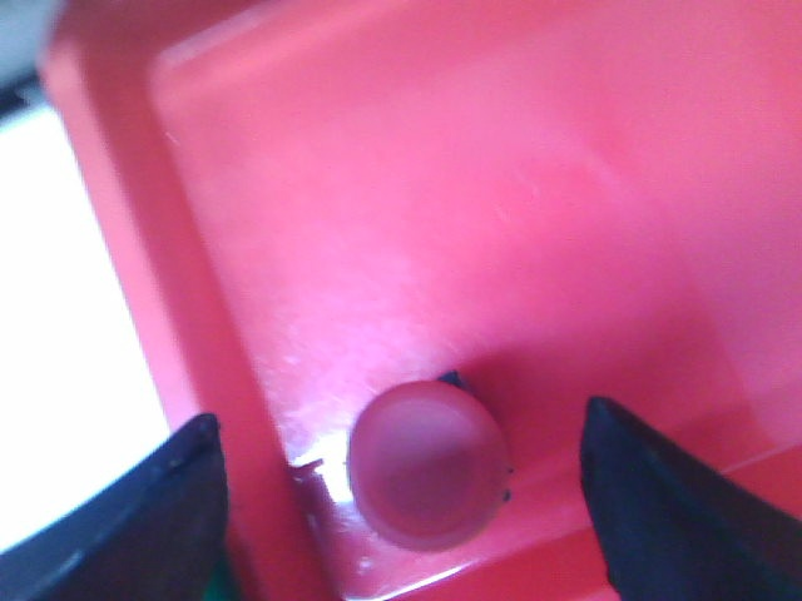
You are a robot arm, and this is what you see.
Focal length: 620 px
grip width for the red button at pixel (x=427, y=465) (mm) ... 36
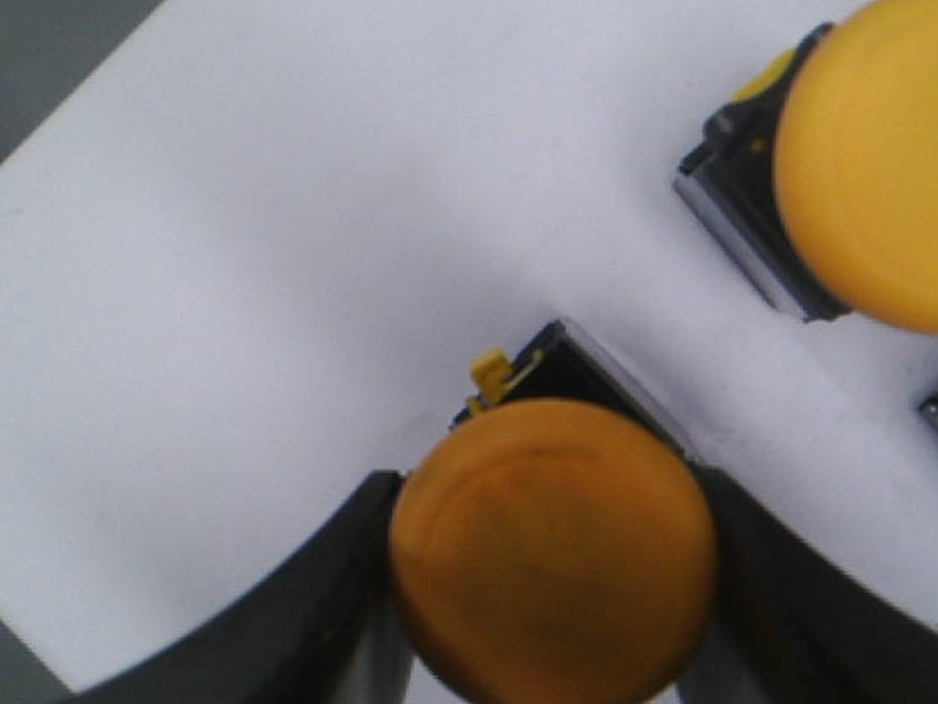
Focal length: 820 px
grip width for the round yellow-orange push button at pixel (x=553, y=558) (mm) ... 38
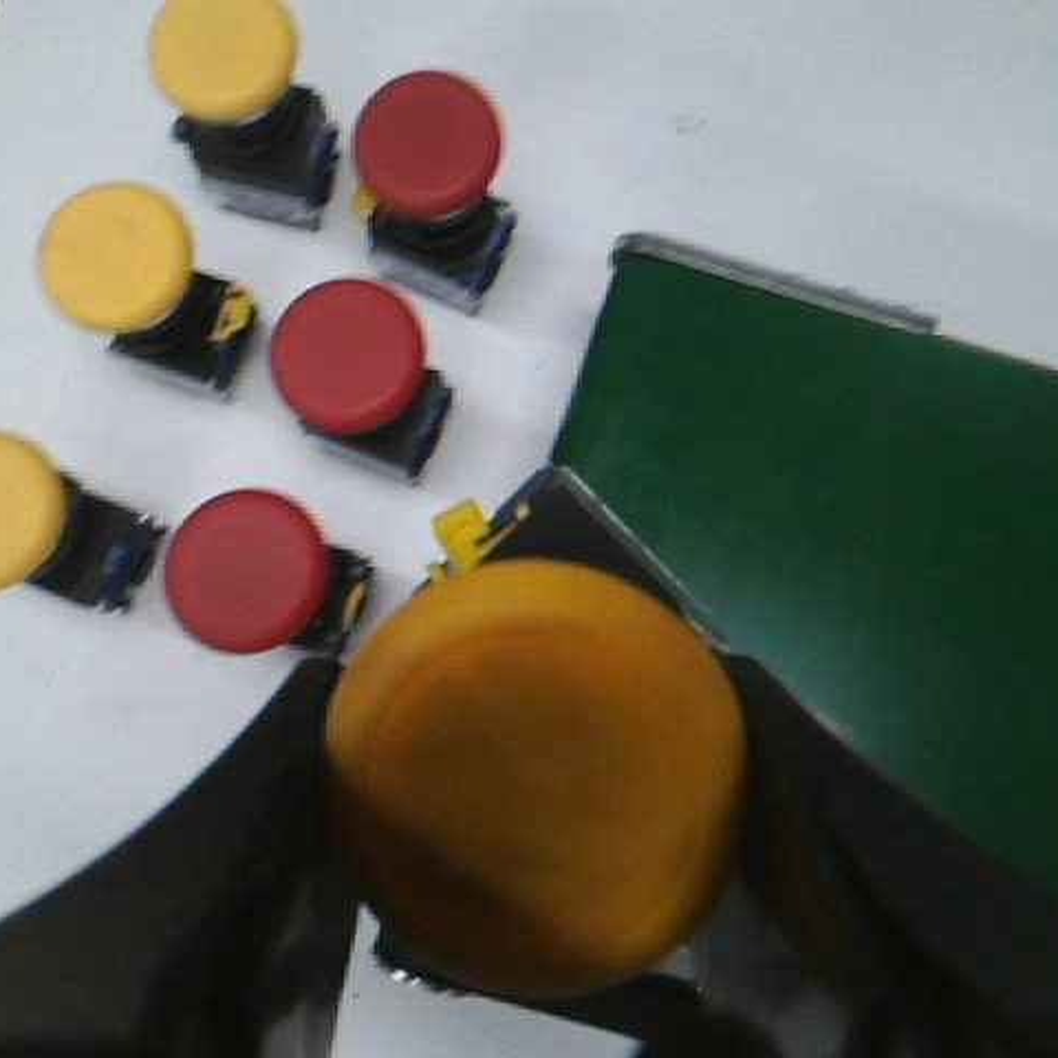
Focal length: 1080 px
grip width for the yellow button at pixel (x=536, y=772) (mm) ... 37
